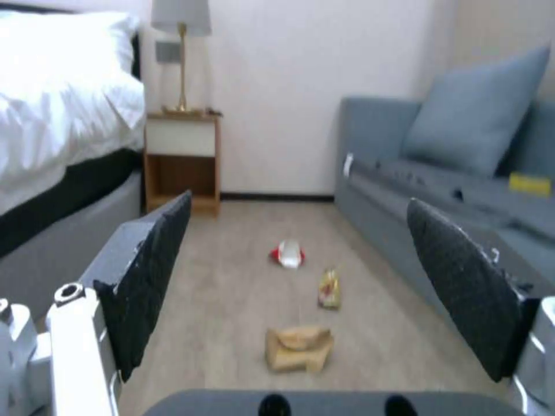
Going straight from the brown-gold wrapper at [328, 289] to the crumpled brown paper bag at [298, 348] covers 334 millimeters.
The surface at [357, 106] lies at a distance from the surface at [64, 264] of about 1667 millimeters.
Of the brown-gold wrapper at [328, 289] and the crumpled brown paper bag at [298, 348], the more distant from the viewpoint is the brown-gold wrapper.
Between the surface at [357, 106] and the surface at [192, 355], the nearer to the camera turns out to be the surface at [192, 355].
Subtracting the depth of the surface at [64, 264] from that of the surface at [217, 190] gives 785 millimeters.
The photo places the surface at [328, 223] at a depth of 1692 millimeters.
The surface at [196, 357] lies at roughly 737 millimeters from the camera.
